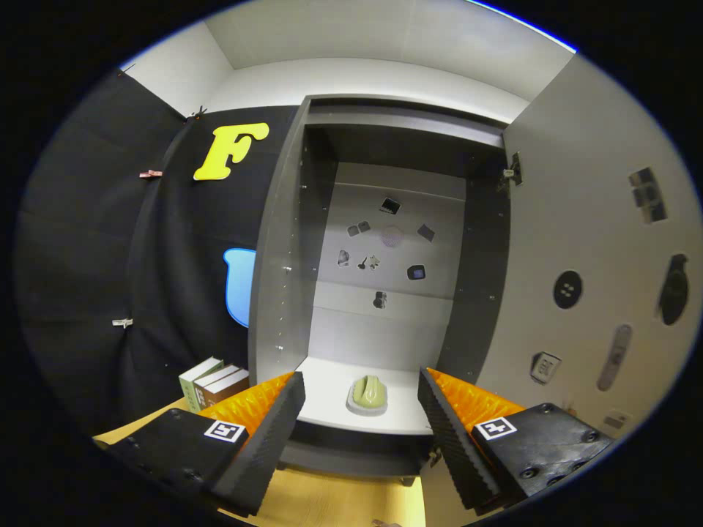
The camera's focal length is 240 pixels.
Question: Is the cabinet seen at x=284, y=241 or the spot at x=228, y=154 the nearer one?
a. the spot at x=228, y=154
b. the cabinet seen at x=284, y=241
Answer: b. the cabinet seen at x=284, y=241

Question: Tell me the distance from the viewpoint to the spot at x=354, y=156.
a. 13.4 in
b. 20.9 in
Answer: b. 20.9 in

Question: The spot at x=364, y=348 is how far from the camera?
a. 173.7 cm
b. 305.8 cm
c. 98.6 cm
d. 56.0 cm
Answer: d. 56.0 cm

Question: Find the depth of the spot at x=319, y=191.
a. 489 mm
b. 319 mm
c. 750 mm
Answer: a. 489 mm

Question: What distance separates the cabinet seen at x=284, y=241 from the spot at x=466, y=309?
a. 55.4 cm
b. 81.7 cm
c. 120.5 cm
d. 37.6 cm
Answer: d. 37.6 cm

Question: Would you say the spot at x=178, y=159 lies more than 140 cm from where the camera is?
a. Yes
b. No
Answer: b. No

